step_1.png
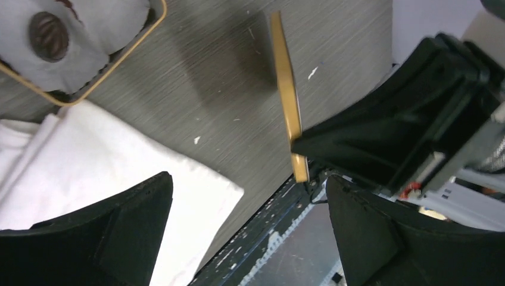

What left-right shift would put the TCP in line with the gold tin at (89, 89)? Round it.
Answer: Left: 12cm.
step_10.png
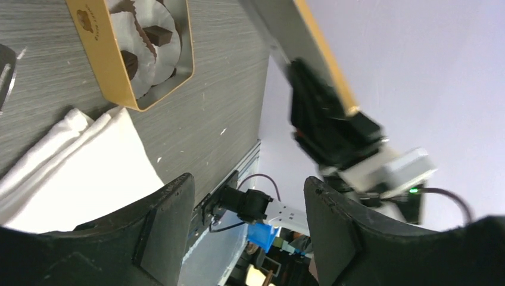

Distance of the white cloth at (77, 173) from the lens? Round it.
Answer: 27cm.
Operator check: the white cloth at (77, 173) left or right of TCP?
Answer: Left.
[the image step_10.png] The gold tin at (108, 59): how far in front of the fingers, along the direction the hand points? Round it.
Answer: 14cm.
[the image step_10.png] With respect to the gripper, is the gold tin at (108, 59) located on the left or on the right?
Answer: Left.
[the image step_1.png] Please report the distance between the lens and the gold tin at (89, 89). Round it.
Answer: 19cm.
